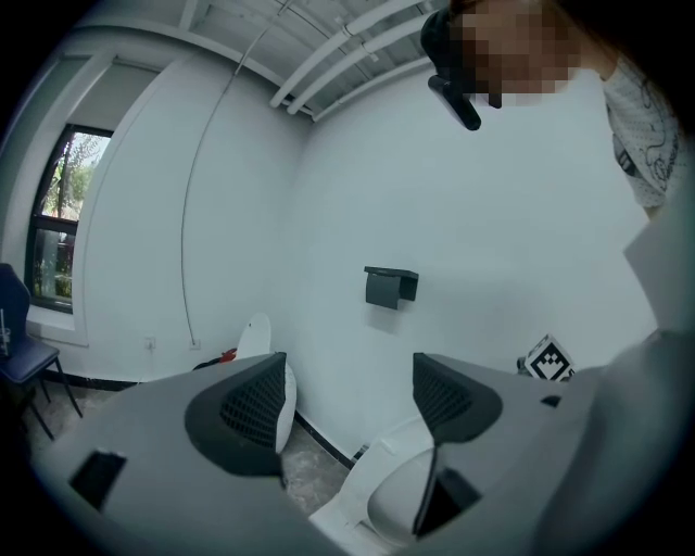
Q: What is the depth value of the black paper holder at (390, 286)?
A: It's about 52.9 cm away.
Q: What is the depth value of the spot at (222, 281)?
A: It's about 101.5 cm away.
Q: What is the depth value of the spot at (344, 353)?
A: It's about 73.9 cm away.
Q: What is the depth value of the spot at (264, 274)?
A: It's about 125.3 cm away.
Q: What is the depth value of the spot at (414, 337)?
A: It's about 55.1 cm away.
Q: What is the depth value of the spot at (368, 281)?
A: It's about 58.9 cm away.
